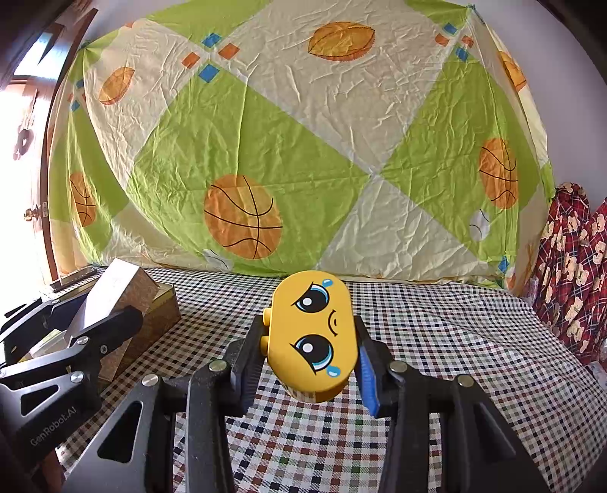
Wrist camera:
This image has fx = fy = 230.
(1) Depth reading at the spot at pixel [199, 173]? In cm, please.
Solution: Around 38.4cm.
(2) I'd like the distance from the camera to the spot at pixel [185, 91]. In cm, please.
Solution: Around 33.1cm.
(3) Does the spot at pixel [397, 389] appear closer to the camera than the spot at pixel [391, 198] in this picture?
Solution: Yes.
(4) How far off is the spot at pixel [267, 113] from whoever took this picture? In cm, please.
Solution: Around 35.1cm.
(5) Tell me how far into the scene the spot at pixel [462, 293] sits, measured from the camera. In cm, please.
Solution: Around 38.1cm.
